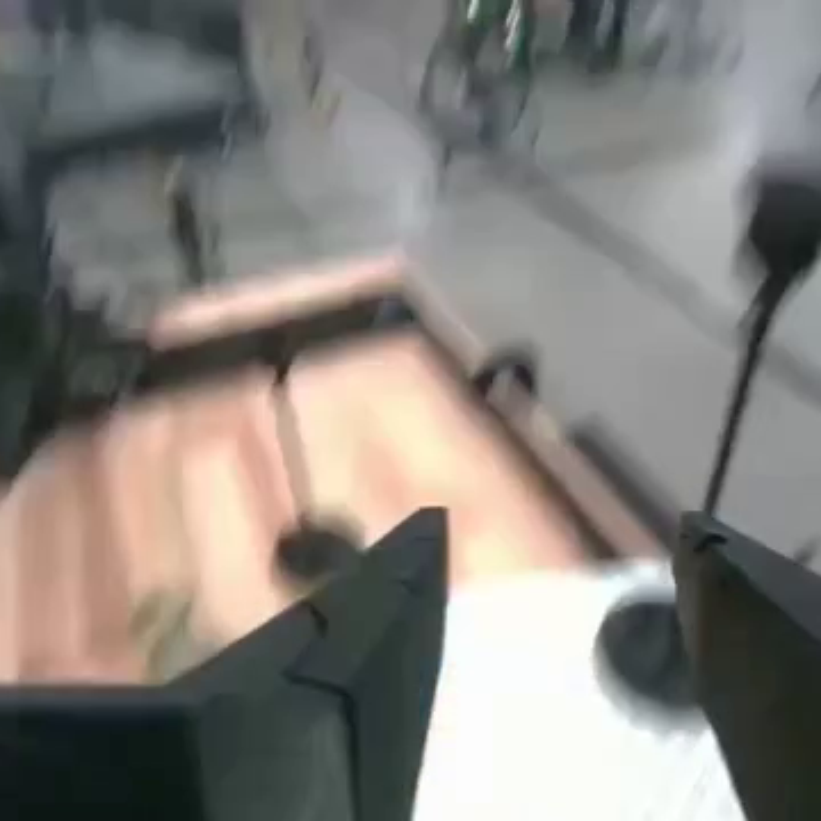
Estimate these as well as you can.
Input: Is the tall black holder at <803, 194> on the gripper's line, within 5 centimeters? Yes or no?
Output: No.
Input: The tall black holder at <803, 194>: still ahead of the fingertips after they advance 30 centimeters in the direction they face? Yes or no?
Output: No.
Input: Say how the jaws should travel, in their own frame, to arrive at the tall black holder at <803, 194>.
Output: 8.8 centimeters right; 3.8 centimeters up; 15.1 centimeters forward.
